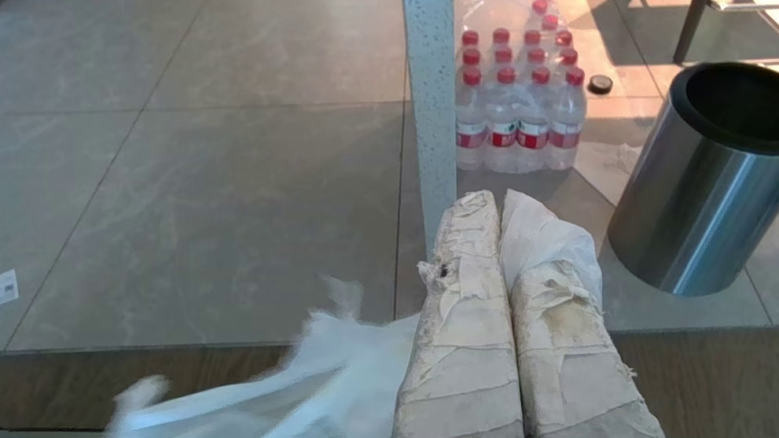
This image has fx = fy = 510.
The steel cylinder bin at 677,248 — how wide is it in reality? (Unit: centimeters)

approx. 21.4 centimeters

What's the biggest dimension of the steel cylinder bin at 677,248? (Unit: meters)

approx. 0.371 meters

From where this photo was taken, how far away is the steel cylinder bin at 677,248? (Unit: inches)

approx. 31.4 inches

